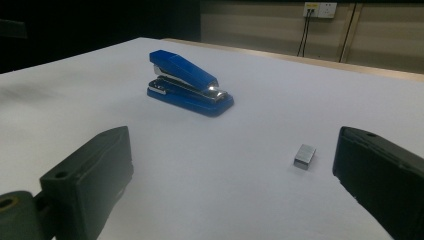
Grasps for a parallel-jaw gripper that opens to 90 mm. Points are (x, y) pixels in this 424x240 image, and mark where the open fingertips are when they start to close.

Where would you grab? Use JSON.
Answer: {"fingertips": [[285, 150], [324, 164]]}

